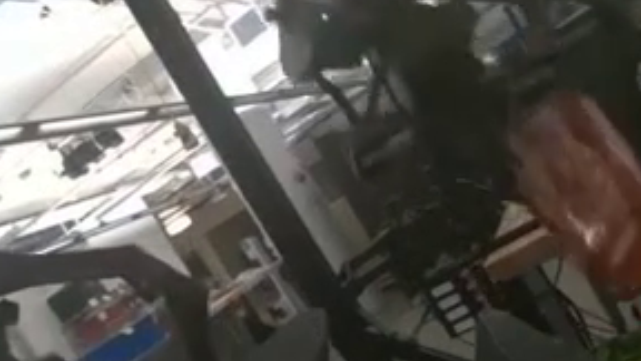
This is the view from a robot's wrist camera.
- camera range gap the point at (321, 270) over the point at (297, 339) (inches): 29.7
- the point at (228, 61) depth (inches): 185.6
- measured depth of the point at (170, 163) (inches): 199.4
